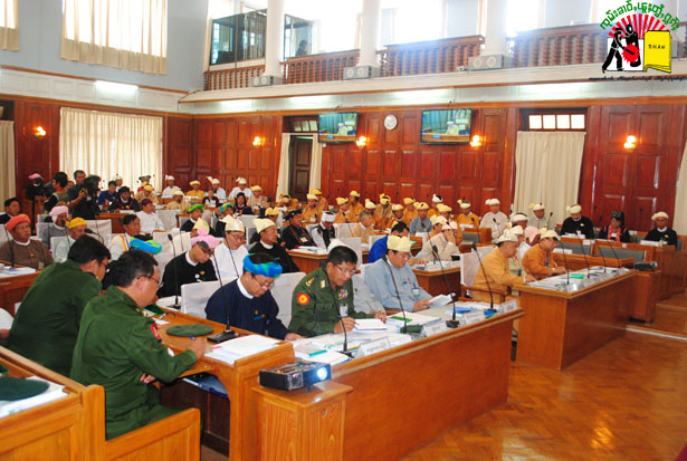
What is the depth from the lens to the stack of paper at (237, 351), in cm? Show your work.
Edge pixels: (204, 356), (279, 341)
Physical size parallel to the image plane ~ 35.5 cm
Size in pixels = sqrt((279 - 204)**2 + (356 - 341)**2) = 76 px
Focal length ~ 570 px
Distance = focal length * physical size / size in pixels = 570 * 35.5 / 76 = 266.2 cm
